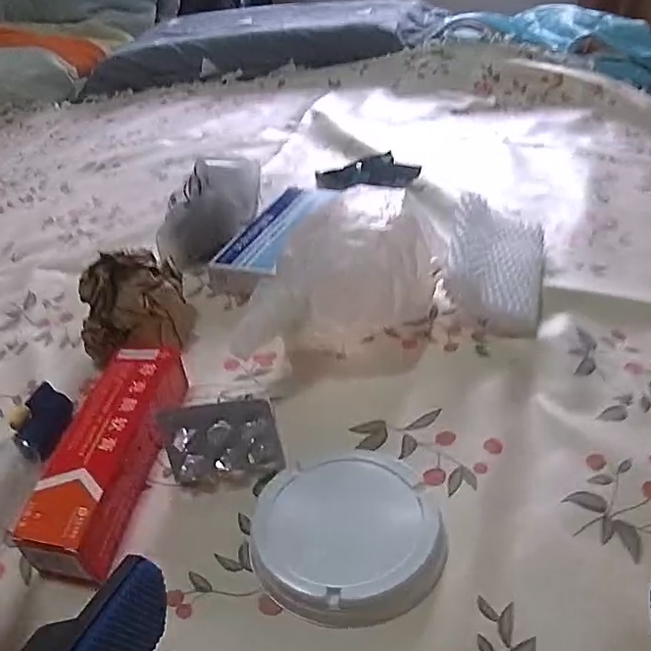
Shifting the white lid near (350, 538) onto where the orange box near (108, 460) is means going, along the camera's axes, 0.118m to the left, 0.030m up and 0.010m forward.
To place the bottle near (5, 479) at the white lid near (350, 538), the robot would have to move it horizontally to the right in the image.
